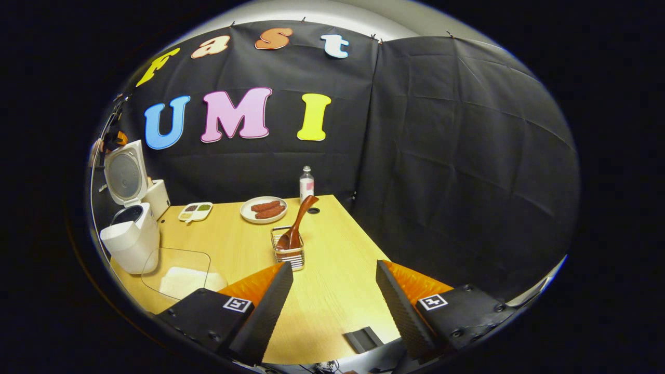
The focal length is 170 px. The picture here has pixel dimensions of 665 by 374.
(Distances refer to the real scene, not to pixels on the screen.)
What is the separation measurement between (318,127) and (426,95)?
65.2cm

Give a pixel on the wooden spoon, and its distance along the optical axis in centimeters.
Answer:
[297,223], 41.2 centimeters

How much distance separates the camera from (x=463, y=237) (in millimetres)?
580

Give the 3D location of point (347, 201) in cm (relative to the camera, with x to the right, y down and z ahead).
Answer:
(10.3, 8.3, 120.2)

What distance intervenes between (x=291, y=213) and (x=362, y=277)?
434 mm

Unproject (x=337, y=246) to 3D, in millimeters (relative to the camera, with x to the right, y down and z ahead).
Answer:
(12, 200, 505)

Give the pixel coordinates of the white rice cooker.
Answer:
(132, 241)

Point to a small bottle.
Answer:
[306, 184]

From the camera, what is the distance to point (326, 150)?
0.972 meters

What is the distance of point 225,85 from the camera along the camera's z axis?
1.774ft

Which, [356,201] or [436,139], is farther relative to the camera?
[356,201]

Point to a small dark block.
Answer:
[364, 338]

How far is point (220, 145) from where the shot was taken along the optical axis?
2.201 feet

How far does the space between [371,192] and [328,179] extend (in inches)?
11.69

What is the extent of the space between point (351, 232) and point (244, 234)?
0.389 m

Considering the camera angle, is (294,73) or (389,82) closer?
(294,73)

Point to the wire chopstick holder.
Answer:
(289, 254)

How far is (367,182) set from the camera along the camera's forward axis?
1.085 metres

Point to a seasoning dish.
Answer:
(196,210)

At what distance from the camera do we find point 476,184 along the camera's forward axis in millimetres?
521

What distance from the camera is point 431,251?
722mm

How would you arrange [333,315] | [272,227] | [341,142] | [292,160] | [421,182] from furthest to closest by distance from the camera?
[341,142], [292,160], [421,182], [272,227], [333,315]

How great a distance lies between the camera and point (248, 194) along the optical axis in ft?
2.745
